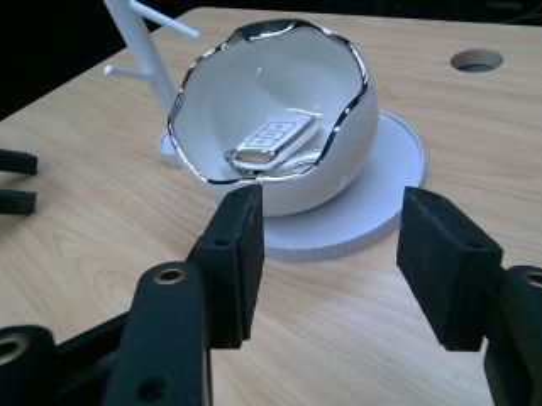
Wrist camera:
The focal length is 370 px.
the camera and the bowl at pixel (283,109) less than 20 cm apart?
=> nope
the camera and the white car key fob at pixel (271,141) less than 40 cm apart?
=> yep
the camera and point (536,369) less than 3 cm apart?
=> nope
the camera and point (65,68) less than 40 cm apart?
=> nope
